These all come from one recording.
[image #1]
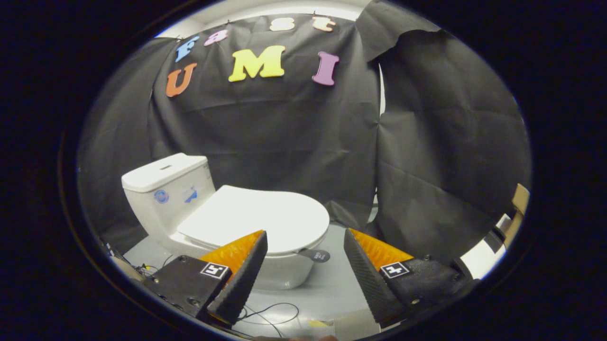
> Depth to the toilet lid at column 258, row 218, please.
44.1 centimetres.
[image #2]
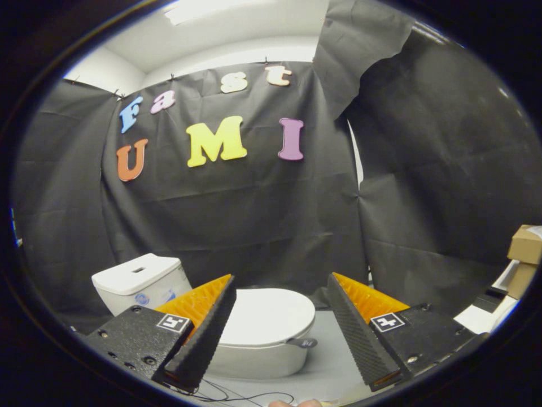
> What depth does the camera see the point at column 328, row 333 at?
66.7 centimetres.
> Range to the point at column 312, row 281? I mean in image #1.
51.4 centimetres.
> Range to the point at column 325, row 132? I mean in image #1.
100.4 centimetres.
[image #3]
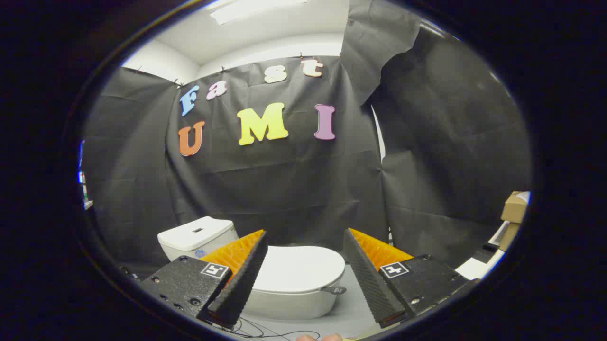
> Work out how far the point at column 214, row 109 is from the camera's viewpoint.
109.8 centimetres.
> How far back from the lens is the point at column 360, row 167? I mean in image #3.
101.5 centimetres.
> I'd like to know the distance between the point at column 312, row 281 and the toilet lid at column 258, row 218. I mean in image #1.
43.9 centimetres.
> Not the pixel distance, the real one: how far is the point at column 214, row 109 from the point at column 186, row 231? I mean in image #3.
122.0 centimetres.
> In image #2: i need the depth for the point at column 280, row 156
105.4 centimetres.
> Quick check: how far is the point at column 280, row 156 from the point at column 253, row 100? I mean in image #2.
51.4 centimetres.
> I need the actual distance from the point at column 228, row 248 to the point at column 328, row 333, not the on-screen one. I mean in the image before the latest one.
83.4 centimetres.
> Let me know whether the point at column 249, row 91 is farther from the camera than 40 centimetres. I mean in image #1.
Yes.
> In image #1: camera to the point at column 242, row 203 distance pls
52.0 centimetres.
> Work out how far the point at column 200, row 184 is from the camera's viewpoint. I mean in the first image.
47.0 centimetres.
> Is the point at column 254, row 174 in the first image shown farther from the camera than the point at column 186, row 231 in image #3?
Yes.
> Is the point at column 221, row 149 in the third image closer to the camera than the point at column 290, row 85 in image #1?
No.
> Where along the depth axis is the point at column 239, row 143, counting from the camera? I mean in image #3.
107.7 centimetres.
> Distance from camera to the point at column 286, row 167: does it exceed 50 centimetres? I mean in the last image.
Yes.
